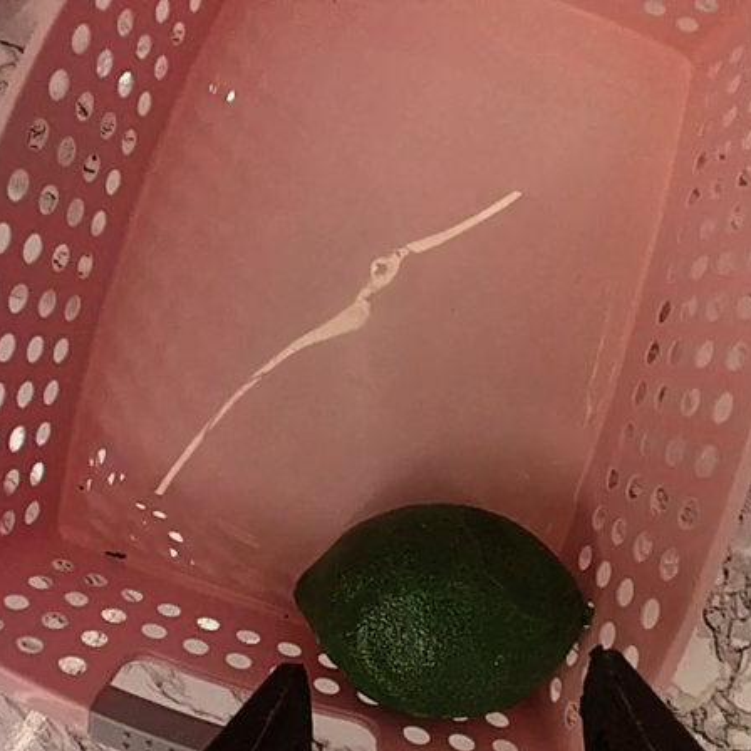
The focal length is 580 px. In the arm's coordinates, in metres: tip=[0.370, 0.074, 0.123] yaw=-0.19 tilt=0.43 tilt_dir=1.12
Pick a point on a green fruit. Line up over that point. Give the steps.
Green fruit: pixel (446, 612)
Going straight down, the gripper lands at: (415, 586)
Error right in the picture ~ 0.008 m
Error up in the picture ~ -0.008 m
Picture right, in the arm's axes = (cos(yaw), sin(yaw)) = (cos(-0.19), sin(-0.19)) = (0.982, -0.189)
Picture up, in the arm's axes = (-sin(yaw), cos(yaw)) = (0.189, 0.982)
Move = error right * picture right + error up * picture up = 0.008 * (0.982, -0.189) + (-0.008) * (0.189, 0.982) = (0.006, -0.009) m
Goal = tip + move = (0.370, 0.074) + (0.006, -0.009) = (0.376, 0.065) m
Distance to move = sqrt(0.006**2 + (-0.009)**2) = 0.011 m
Lined up before moving (within 0.02 m)? 0.011 < 0.02, so yes
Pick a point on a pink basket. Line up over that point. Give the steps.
Pink basket: pixel (570, 176)
Going straight down, the gripper lands at: (415, 586)
Error right in the picture ~ 0.063 m
Error up in the picture ~ 0.129 m
Picture right, in the arm's axes = (cos(yaw), sin(yaw)) = (cos(-0.19), sin(-0.19)) = (0.982, -0.189)
Picture up, in the arm's axes = (-sin(yaw), cos(yaw)) = (0.189, 0.982)
Move = error right * picture right + error up * picture up = 0.063 * (0.982, -0.189) + 0.129 * (0.189, 0.982) = (0.086, 0.115) m
Goal = tip + move = (0.370, 0.074) + (0.086, 0.115) = (0.456, 0.189) m
Distance to move = sqrt(0.086**2 + 0.115**2) = 0.144 m
Lined up before moving (within 0.02 m)? 0.144 >= 0.02, so no
